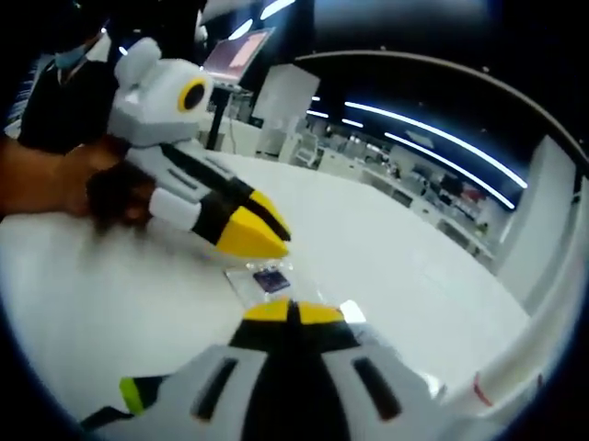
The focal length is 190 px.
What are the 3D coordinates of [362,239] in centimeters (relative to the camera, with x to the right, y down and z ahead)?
(10.4, 3.4, 28.2)

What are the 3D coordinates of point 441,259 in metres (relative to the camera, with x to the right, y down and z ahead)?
(0.337, 0.097, 0.340)

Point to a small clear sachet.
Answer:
[265, 279]

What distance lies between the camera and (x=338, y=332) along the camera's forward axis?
0.243ft

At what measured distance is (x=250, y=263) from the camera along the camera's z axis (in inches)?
6.15

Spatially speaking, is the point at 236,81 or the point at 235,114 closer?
the point at 236,81

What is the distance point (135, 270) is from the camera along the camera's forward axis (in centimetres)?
9.9

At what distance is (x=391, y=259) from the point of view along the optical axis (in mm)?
256

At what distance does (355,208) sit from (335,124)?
5620mm

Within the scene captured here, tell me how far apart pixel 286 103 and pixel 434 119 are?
11.680ft

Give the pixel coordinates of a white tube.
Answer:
(515,363)

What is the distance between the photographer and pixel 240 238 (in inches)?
4.80

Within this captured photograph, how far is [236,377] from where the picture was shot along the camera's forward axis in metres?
0.044

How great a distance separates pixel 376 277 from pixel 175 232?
217 mm

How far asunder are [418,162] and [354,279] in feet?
18.191

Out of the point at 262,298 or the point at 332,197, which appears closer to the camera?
the point at 262,298

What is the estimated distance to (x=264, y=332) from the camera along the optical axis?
7.4 cm

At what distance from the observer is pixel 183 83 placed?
3.48 inches

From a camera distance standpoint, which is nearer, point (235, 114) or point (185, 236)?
point (185, 236)
